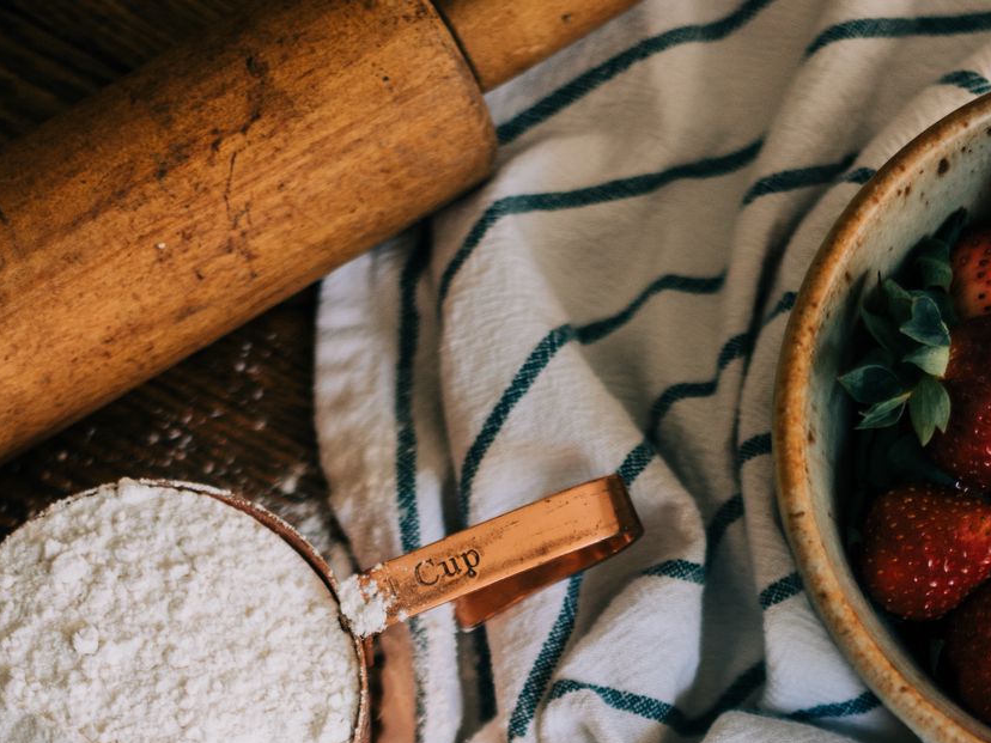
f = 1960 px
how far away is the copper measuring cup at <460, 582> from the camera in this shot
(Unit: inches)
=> 14.9 in
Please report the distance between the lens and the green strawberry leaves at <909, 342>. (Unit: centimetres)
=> 36.0 cm
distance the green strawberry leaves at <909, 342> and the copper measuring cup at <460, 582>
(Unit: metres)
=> 0.098 m
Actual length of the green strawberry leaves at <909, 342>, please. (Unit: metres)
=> 0.041 m
